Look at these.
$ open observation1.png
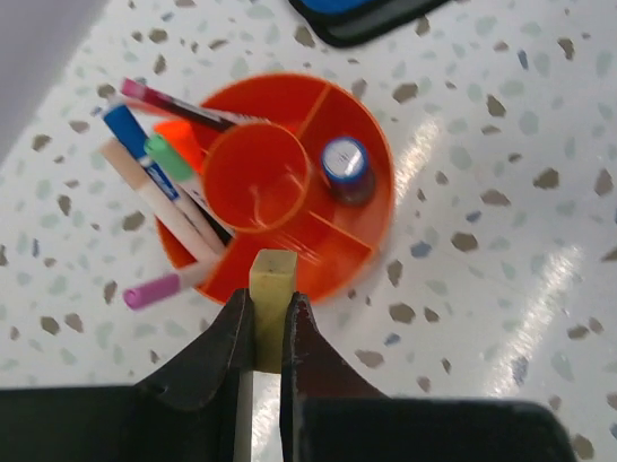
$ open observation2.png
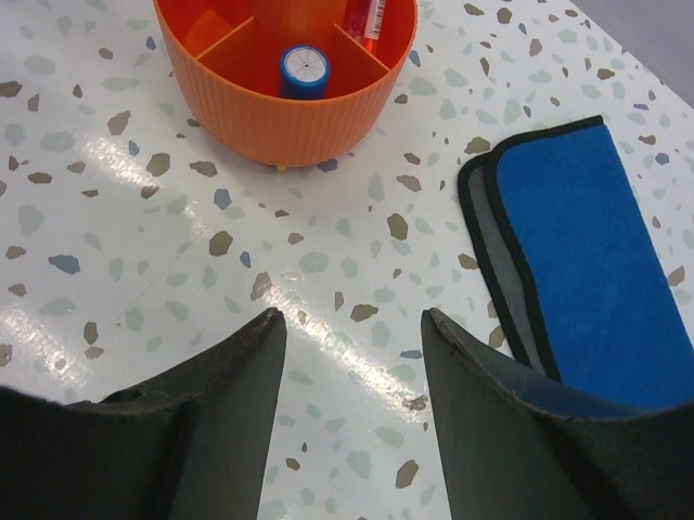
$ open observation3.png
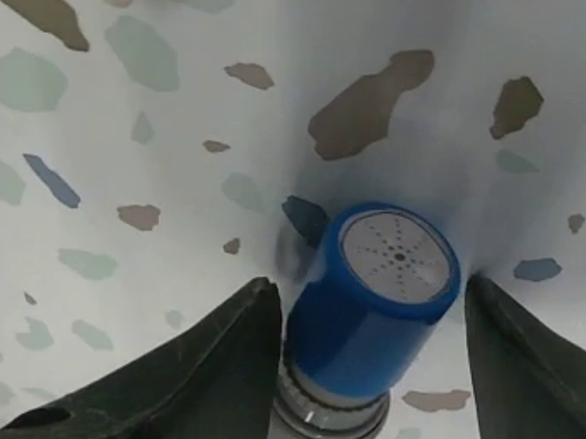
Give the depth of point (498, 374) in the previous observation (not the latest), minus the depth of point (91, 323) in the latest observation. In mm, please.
-111 mm
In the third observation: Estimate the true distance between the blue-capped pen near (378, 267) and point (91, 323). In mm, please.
105 mm
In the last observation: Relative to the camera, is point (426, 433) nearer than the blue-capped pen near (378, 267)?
No
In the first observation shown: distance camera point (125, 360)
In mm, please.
352 mm
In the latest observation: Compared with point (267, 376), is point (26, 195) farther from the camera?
Yes
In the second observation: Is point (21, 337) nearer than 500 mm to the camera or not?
Yes
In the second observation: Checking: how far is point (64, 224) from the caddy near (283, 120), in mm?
166 mm
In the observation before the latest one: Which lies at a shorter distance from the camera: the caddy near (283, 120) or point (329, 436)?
The caddy near (283, 120)
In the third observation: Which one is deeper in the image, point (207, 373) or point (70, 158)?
Point (70, 158)
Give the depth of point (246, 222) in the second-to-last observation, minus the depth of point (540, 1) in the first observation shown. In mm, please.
-57 mm
